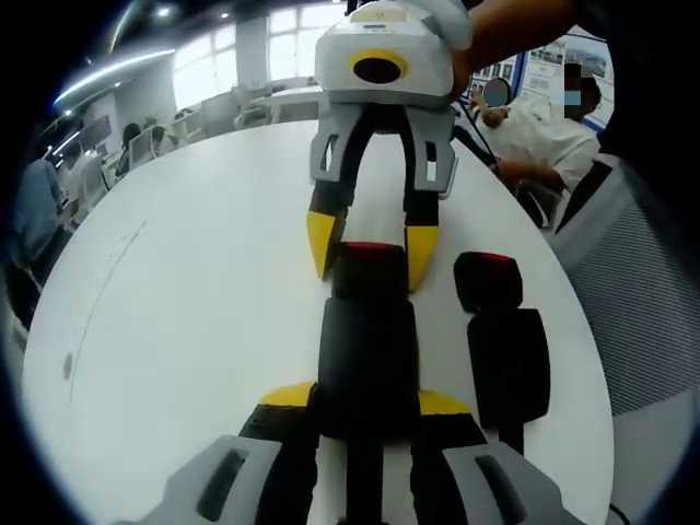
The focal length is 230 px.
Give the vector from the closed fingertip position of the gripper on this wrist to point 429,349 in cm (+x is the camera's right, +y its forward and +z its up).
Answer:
(4.2, 2.8, 1.3)

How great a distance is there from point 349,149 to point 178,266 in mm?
196

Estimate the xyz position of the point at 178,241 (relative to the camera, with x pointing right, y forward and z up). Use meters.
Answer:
(-0.210, 0.205, 0.045)

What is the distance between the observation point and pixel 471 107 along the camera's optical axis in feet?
4.514

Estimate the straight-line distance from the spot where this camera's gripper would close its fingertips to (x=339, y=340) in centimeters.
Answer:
3.1

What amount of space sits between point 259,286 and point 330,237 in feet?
0.228

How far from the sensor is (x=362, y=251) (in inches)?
6.14

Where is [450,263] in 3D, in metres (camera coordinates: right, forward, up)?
(0.079, 0.193, 0.015)

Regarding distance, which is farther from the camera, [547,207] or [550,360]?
[547,207]

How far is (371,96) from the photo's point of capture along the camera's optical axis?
114 mm

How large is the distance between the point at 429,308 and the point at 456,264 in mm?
42

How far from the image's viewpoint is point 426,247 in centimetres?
14.7

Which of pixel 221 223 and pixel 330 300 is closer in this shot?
pixel 330 300

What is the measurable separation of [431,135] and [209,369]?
0.714 feet

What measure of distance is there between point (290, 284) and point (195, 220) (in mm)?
179

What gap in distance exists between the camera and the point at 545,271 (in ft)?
0.632

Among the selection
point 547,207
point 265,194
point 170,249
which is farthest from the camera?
point 547,207

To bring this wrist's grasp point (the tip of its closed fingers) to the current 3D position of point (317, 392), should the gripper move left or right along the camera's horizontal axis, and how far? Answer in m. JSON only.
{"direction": "left", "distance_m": 0.025}

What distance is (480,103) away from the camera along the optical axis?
128.4cm

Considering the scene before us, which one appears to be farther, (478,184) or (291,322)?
(478,184)

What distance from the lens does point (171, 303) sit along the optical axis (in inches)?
6.10

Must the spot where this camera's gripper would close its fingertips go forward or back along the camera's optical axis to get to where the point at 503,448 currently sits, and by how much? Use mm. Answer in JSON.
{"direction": "back", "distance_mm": 68}

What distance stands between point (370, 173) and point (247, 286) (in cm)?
22.3

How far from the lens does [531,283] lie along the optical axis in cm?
18.1

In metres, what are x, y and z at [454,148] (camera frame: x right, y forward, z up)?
(0.202, 0.408, 0.282)

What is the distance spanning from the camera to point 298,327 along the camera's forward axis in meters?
0.151

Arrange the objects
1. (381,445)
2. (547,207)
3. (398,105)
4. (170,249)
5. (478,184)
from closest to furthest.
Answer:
(381,445)
(398,105)
(170,249)
(478,184)
(547,207)
